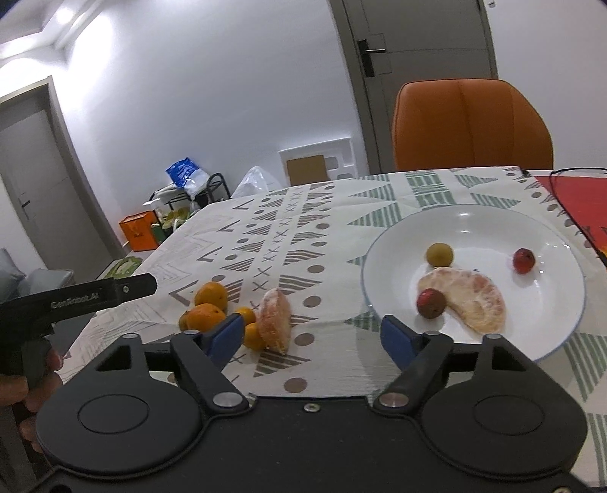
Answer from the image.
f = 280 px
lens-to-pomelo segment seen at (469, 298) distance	0.205 m
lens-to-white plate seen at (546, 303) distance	0.177 m
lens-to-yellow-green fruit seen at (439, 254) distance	0.252 m
